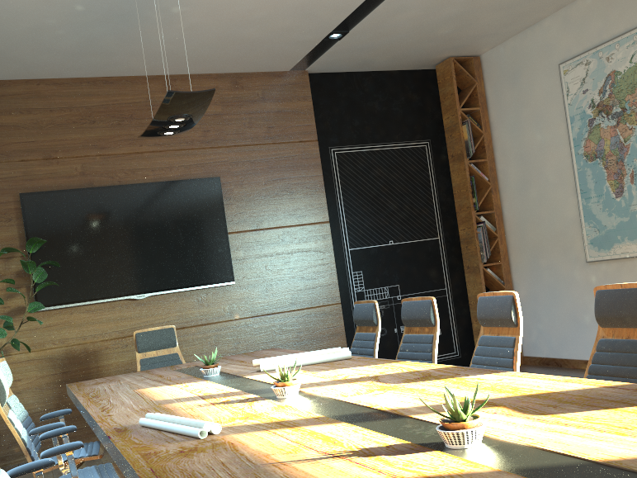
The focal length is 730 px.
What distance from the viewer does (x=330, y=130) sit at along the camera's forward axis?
28.2ft

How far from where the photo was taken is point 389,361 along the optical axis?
4363 mm

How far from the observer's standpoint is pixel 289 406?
3.23 meters

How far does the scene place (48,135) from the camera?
7.27 metres

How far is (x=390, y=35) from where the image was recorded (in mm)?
7687

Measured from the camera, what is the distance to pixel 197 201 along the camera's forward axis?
7721 millimetres

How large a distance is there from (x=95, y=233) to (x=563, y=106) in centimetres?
497

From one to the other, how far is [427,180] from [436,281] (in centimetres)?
123

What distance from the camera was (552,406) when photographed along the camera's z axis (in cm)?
250

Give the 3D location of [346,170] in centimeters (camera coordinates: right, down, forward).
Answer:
(32, -79, 861)

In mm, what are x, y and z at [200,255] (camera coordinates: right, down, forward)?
(-1248, 174, 7663)

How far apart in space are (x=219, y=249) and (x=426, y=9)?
123 inches

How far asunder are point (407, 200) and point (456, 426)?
6887 mm

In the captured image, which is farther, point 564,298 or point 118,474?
point 564,298

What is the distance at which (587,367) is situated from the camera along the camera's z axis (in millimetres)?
3615

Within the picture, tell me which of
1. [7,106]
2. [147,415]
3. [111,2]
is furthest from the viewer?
[7,106]

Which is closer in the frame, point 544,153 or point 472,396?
point 472,396

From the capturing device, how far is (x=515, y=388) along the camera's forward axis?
9.63 ft

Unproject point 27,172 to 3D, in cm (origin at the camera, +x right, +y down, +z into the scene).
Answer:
(-286, -66, 715)

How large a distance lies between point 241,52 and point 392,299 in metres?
3.30

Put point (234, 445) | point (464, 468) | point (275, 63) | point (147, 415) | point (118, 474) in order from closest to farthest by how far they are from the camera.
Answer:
point (464, 468), point (234, 445), point (147, 415), point (118, 474), point (275, 63)

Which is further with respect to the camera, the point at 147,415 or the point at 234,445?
the point at 147,415

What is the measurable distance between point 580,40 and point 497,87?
1.34m
